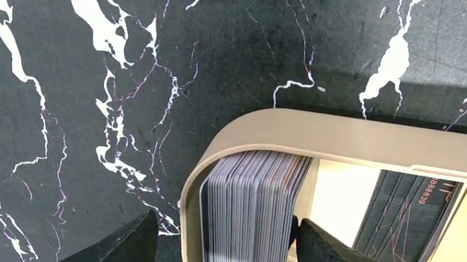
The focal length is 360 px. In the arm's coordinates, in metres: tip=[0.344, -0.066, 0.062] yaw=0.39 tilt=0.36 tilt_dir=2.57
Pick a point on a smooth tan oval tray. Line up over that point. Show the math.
Smooth tan oval tray: pixel (451, 156)
Spot straight below the gripper: (225, 223)
Gap right in the picture: about 0.078 m
Gap up in the picture: about 0.036 m
Picture right, in the arm's axes = (cos(yaw), sin(yaw)) = (cos(0.39), sin(0.39)) = (0.925, 0.380)
Picture up, in the arm's axes = (-sin(yaw), cos(yaw)) = (-0.380, 0.925)
Move = gap right * picture right + gap up * picture up = 0.078 * (0.925, 0.380) + 0.036 * (-0.380, 0.925) = (0.058, 0.063) m
Goal = tip + move = (0.344, -0.066) + (0.058, 0.063) = (0.402, -0.003) m
Length of the move = sqrt(0.058^2 + 0.063^2) = 0.086 m
Lined up already (within 0.02 m)? 0.086 >= 0.02, so no
